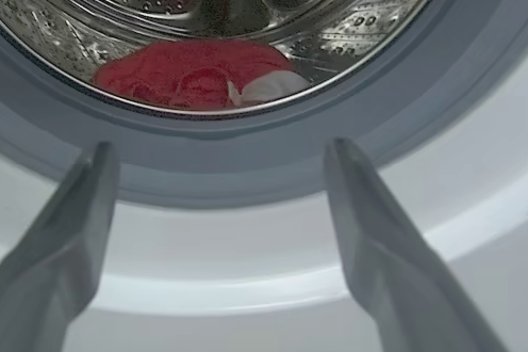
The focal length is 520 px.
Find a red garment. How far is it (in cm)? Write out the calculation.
Location: (180, 73)
Opposite edges: (95, 74), (263, 74)
Span in the image = 263 − 95 = 168 px
Physical span ≈ 12.2 cm
Depth = focal length × physical span / span in the image = 520 × 12.2 / 168 = 37.8 cm
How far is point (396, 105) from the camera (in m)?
0.294
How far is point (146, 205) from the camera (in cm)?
32.1
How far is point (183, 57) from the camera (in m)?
0.387
